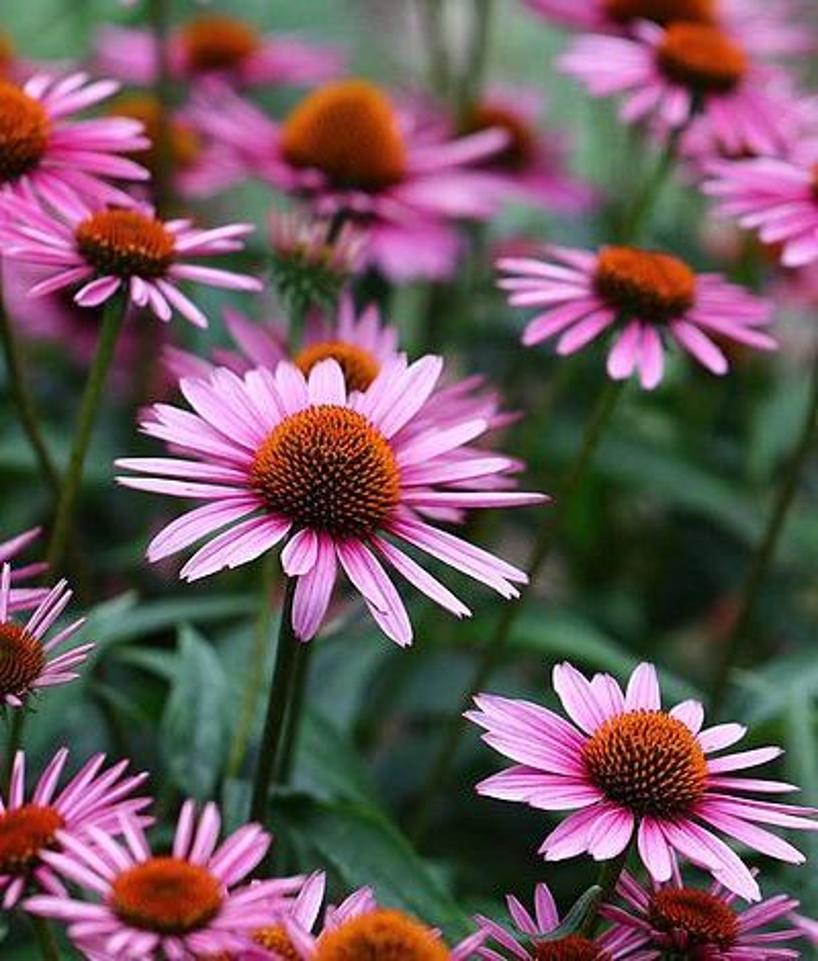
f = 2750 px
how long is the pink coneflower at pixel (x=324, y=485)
About 9.1 centimeters.
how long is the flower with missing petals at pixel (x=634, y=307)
About 7.2 centimeters.
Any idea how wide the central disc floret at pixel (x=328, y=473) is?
About 3.2 centimeters.
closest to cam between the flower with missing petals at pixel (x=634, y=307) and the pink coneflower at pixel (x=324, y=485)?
The pink coneflower.
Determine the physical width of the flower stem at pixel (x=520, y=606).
About 0.4 centimeters.
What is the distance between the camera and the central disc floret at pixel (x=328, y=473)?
About 59.6 centimeters.
